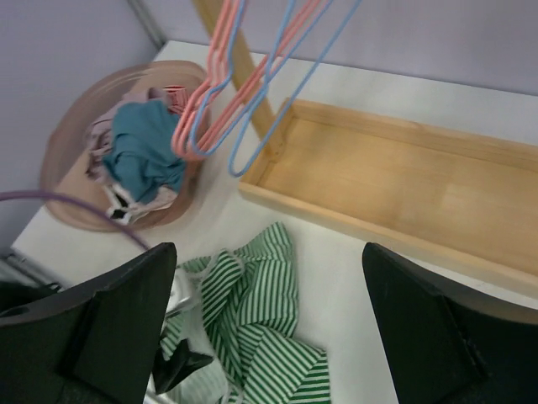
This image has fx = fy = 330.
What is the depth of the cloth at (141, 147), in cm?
65.3
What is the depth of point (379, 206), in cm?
60.2
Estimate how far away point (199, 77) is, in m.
0.736
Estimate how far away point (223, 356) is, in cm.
52.2
